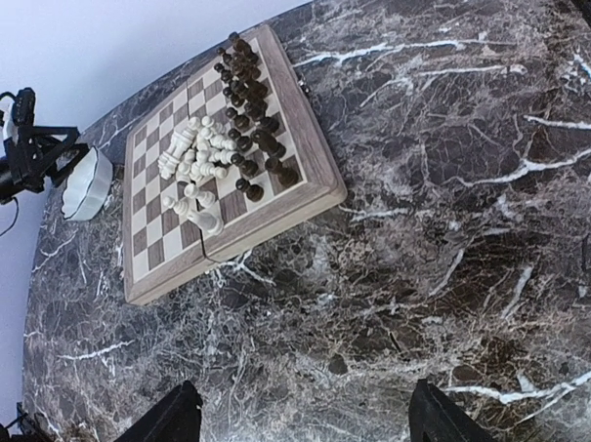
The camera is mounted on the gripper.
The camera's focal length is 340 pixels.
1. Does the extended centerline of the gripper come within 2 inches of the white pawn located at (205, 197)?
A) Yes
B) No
B
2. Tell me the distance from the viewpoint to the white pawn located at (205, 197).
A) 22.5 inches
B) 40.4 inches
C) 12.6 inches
C
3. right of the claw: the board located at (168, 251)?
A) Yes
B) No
B
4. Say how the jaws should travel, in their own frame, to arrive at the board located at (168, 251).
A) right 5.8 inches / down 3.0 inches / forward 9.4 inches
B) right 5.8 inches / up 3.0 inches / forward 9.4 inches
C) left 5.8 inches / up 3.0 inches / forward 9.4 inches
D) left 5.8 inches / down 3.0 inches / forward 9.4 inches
D
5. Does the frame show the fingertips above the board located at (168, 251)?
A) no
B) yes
A
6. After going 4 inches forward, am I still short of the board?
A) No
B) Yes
B
